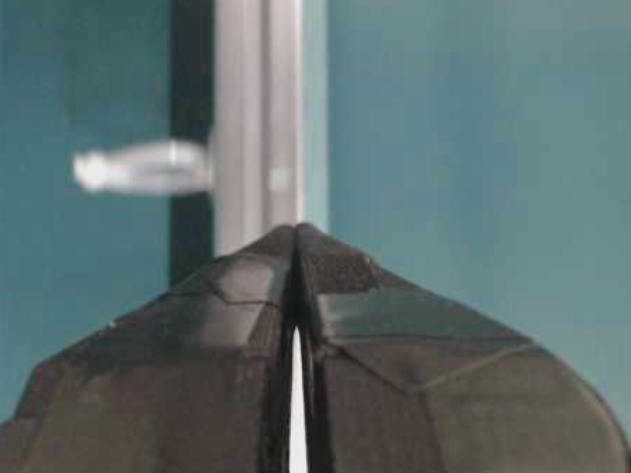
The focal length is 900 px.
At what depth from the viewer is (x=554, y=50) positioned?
35.5cm

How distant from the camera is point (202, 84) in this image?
0.351 m

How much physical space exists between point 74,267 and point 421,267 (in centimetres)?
13.5

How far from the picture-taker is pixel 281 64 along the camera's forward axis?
312 millimetres

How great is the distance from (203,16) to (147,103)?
41 millimetres

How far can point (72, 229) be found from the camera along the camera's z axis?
34.8cm

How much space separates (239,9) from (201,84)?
45 millimetres

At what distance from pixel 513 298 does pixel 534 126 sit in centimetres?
6.8

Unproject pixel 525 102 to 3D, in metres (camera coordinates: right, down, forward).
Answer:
(0.083, -0.053, 0.354)

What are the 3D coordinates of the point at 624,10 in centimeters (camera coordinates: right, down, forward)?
(12.3, -9.0, 35.7)

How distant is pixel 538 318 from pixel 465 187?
5.8cm

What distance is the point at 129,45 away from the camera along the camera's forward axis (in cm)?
35.1

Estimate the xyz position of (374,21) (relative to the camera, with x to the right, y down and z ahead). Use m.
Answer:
(0.024, -0.085, 0.354)

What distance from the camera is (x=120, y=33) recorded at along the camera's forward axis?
1.152 feet

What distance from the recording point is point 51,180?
0.348 meters

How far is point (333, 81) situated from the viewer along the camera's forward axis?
0.350 m

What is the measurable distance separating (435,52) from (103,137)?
0.135 meters

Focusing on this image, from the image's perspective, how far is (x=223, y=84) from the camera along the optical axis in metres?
0.316
